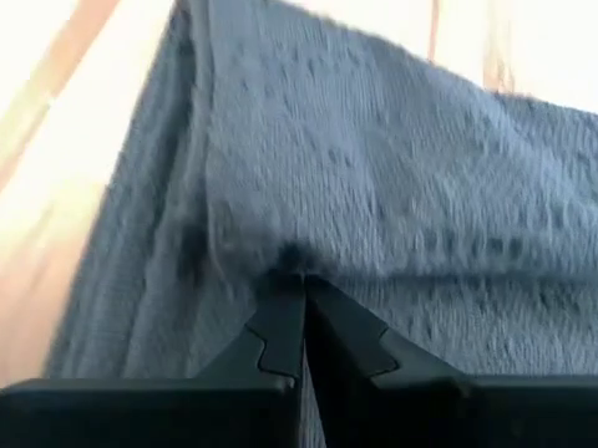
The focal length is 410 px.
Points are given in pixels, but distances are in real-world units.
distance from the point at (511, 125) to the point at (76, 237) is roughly 15.3 cm
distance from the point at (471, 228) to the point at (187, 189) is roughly 8.3 cm
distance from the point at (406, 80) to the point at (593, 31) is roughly 17.6 cm
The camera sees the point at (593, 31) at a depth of 24.7 cm.
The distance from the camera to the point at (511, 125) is 15.6 cm.
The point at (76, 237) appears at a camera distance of 10.2 cm.
